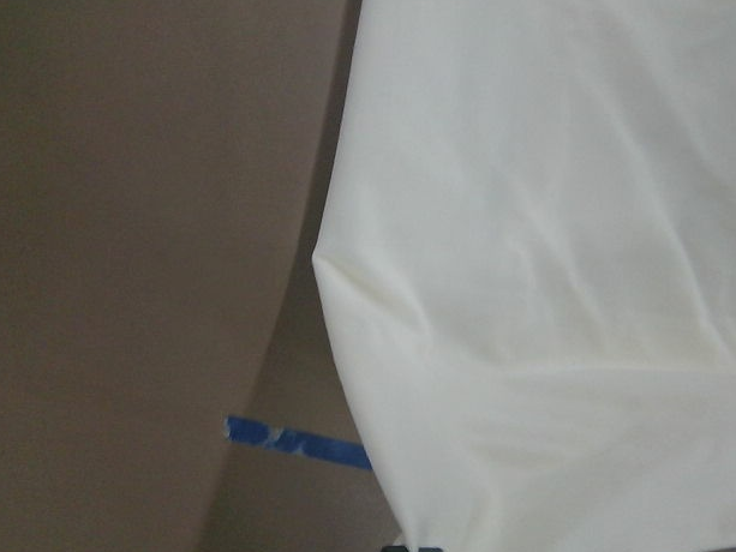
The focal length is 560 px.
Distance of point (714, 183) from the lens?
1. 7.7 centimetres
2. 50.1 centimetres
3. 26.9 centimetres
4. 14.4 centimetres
3.
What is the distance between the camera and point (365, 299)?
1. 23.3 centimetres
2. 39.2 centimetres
1.
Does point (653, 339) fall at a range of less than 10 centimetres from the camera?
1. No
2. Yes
1.
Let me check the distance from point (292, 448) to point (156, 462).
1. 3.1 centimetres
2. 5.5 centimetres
2.
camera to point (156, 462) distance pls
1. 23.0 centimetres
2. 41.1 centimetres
1.
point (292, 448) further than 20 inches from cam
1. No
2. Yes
1.
